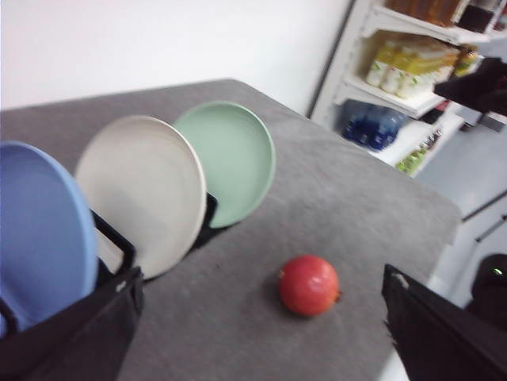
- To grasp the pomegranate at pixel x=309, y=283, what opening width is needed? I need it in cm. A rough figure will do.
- 8 cm
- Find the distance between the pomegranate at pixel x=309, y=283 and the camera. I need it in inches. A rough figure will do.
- 18 in
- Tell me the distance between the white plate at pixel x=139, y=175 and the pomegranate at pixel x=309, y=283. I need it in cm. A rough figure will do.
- 27 cm
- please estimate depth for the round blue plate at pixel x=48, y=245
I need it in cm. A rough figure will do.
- 36 cm
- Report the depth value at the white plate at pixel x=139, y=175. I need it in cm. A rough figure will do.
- 48 cm
